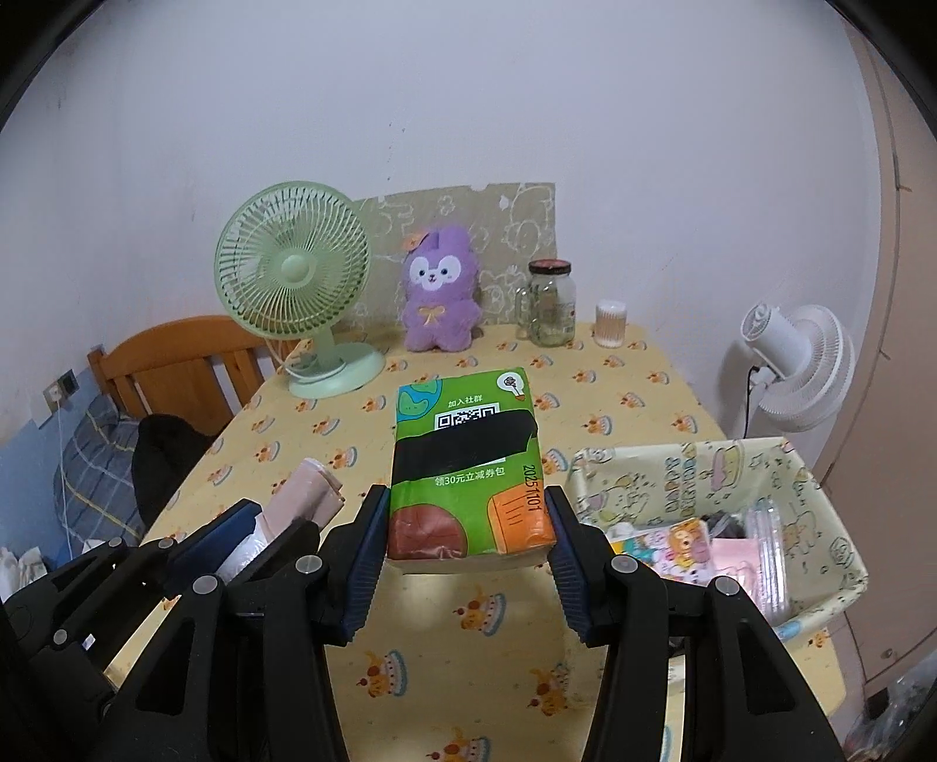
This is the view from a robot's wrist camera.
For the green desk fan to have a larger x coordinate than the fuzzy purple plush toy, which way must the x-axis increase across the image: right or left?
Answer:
left
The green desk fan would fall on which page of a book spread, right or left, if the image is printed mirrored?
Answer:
right
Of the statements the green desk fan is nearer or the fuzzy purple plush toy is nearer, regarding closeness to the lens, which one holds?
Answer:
the green desk fan is nearer
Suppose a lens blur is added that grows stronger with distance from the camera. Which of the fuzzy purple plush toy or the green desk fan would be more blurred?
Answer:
the fuzzy purple plush toy
